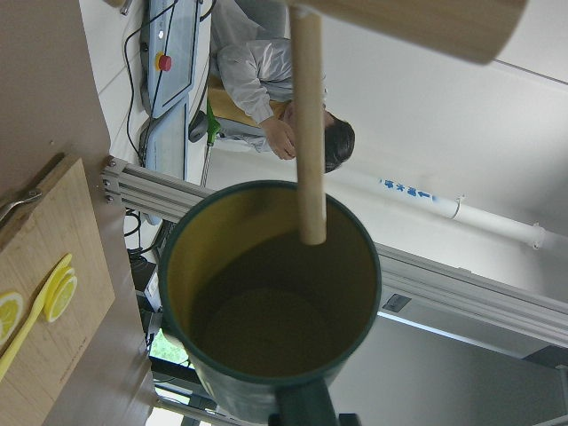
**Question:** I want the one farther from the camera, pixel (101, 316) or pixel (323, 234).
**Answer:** pixel (101, 316)

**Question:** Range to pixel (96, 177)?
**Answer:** 52.6 centimetres

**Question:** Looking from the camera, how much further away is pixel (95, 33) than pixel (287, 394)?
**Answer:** 48.6 centimetres

